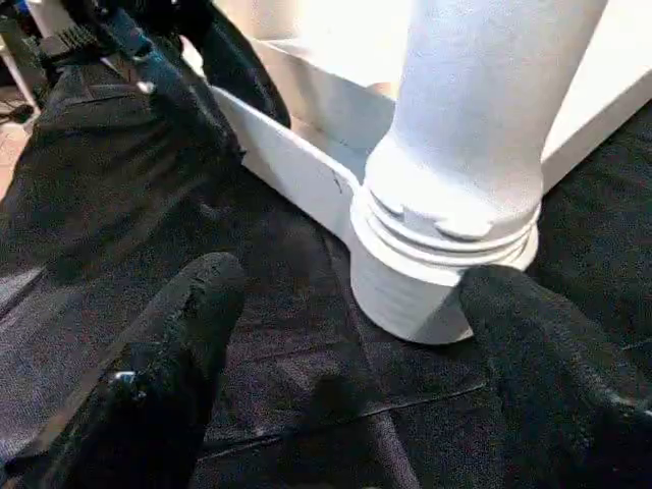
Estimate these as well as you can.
Input: Find the corner socket. Give the pixel, then the depth in inches. It may not be in the frame, in which case answer skip.
Output: <438, 276>, 4 inches
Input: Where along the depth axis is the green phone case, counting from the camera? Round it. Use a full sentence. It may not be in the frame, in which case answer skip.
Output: skip
Input: For this image, determine the depth of pixel <102, 345>. Round it. Use a full sentence.
Output: By my estimate, pixel <102, 345> is 5 inches from the camera.
